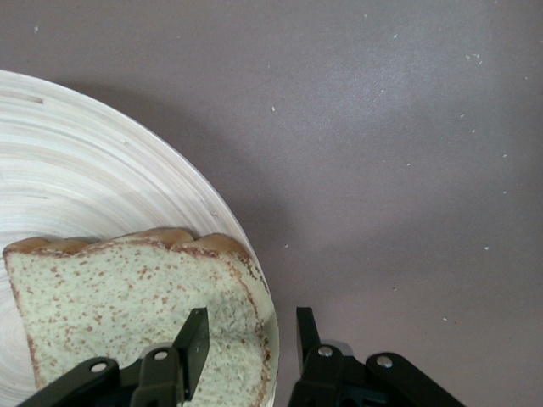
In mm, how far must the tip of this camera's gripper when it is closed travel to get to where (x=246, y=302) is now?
13

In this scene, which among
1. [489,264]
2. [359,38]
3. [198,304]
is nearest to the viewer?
[198,304]

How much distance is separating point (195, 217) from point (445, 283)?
0.17 meters

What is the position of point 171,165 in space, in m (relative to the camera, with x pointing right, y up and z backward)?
(-0.052, 0.020, -0.168)

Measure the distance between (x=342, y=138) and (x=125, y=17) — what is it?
151 mm

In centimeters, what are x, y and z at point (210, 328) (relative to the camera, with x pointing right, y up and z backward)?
(-3.2, -6.2, -16.5)

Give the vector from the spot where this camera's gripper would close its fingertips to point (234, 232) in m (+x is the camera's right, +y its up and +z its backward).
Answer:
(-0.010, 0.045, -0.008)

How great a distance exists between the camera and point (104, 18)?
19.6 centimetres

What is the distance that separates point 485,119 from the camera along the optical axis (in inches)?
8.35

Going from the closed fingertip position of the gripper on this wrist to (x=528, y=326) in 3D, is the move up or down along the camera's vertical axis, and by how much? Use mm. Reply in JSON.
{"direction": "down", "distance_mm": 26}

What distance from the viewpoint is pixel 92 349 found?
180 millimetres

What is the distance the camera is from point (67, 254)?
0.567ft

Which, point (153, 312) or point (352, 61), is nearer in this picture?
point (153, 312)

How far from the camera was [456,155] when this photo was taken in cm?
21.4

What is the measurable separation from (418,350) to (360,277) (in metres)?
0.07

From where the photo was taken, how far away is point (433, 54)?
20.6 centimetres

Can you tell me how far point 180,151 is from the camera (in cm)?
20.7

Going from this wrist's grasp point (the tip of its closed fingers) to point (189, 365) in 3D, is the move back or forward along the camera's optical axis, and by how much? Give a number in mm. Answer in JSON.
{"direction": "back", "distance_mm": 39}

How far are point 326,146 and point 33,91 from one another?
0.525 feet

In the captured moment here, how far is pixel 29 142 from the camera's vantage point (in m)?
0.17

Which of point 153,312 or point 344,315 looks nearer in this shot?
point 153,312

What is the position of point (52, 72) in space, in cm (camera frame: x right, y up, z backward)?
(-13.5, 8.1, -19.9)

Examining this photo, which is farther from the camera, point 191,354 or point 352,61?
point 352,61

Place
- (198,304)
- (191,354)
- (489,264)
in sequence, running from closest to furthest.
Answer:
(191,354) → (198,304) → (489,264)

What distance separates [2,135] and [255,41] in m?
0.15

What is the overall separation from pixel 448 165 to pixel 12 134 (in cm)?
25.6

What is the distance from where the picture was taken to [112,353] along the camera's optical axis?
7.03 inches
